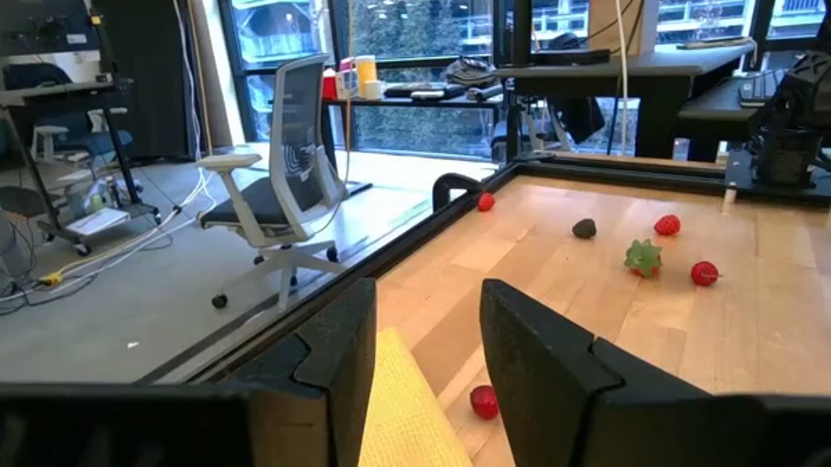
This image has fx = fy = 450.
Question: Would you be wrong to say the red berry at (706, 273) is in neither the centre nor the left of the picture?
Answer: No

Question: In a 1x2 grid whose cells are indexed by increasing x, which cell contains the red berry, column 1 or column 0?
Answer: Column 1

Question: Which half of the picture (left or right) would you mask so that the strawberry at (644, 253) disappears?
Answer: Right

